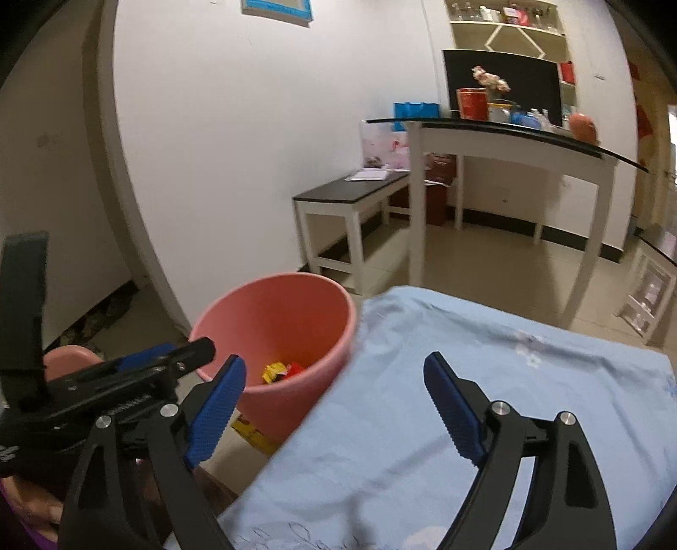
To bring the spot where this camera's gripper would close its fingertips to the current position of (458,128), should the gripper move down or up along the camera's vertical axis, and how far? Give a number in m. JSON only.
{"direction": "up", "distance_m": 0.452}

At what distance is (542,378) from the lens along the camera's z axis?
0.210 m

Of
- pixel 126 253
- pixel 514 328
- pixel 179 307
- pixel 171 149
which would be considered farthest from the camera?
pixel 126 253

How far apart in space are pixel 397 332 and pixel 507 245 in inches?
60.54

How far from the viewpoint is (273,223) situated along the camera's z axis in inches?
40.35

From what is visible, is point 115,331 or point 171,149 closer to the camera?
point 171,149

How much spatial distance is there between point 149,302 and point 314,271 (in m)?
1.123

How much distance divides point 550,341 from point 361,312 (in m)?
0.260

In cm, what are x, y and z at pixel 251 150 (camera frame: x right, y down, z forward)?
(-31.5, -50.1, 83.0)

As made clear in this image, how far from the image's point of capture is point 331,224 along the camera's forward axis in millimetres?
1378

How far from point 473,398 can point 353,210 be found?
36.49 inches

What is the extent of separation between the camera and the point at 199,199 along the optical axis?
0.723 m

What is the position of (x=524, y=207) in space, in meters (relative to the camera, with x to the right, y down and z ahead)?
(1.294, -0.544, 1.397)

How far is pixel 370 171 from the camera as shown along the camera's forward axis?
1.415 metres

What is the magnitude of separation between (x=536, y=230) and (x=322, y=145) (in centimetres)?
145.5

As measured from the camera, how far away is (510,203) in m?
1.447

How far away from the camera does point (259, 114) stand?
2.617 feet

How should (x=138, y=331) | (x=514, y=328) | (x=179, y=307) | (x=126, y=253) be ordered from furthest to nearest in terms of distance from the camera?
1. (x=126, y=253)
2. (x=138, y=331)
3. (x=179, y=307)
4. (x=514, y=328)

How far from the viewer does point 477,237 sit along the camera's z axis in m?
1.526

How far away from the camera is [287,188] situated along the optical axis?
103.7 centimetres

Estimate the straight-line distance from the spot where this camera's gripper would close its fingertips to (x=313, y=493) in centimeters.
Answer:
13.7

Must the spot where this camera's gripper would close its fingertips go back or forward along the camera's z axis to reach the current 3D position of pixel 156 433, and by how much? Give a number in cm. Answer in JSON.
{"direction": "back", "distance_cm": 7.3}

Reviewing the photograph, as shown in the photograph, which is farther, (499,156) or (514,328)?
(499,156)

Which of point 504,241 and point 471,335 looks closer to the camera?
point 471,335

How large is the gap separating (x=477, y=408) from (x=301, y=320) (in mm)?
360

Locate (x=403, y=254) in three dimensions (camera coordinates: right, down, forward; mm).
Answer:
(381, -179, 1447)

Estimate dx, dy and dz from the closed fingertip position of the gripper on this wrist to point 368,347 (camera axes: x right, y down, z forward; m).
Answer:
(0.034, 0.032, 0.157)
